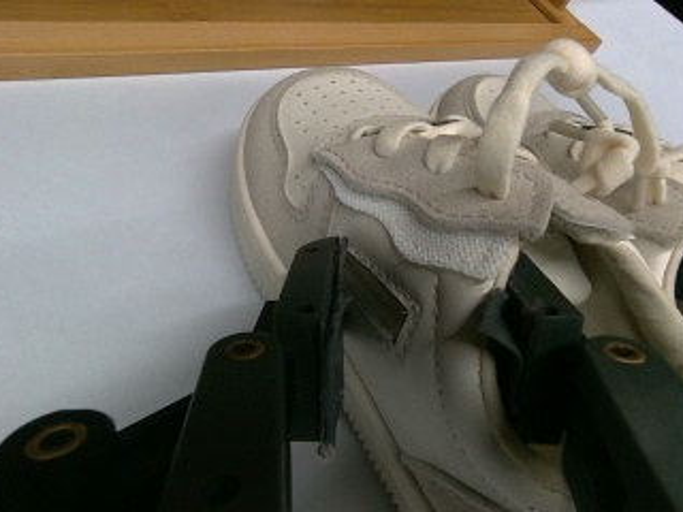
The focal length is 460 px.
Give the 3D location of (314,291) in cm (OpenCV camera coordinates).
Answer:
(-0.4, 0.6, 8.0)

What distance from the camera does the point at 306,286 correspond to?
8.2 centimetres

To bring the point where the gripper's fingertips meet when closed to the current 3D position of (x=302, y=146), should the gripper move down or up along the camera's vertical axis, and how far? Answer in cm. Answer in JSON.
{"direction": "up", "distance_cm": 3.7}

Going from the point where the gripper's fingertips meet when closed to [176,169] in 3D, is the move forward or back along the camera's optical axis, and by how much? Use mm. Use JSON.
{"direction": "forward", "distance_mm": 48}

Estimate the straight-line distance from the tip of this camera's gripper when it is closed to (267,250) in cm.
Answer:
3.8

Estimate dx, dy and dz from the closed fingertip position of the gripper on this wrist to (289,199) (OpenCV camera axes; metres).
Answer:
(-0.030, -0.021, 0.008)

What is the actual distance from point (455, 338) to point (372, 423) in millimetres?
30

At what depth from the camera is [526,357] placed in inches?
2.88

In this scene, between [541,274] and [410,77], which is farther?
[410,77]

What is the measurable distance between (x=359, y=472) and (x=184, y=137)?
0.126m

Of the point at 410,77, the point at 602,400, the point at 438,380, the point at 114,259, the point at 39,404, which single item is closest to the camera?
the point at 602,400

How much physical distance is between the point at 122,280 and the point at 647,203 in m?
0.145

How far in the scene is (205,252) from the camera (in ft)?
0.473

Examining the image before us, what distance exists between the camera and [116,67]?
0.576ft

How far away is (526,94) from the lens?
0.282 feet

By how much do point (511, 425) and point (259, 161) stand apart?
0.094 meters

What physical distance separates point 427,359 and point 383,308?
0.014 m

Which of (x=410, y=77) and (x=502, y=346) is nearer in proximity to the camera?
(x=502, y=346)

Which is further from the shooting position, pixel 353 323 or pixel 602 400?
pixel 353 323

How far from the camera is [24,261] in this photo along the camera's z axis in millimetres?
129

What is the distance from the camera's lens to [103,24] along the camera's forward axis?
0.178 meters

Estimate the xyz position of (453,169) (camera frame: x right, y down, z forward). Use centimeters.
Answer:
(2.4, -1.8, 9.7)

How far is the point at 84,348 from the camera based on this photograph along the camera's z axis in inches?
4.73

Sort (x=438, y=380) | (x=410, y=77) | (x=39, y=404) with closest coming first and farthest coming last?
(x=438, y=380)
(x=39, y=404)
(x=410, y=77)

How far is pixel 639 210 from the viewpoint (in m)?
0.116

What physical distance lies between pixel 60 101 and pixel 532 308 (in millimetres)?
169

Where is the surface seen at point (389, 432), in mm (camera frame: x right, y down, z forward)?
(10, 37, 97)
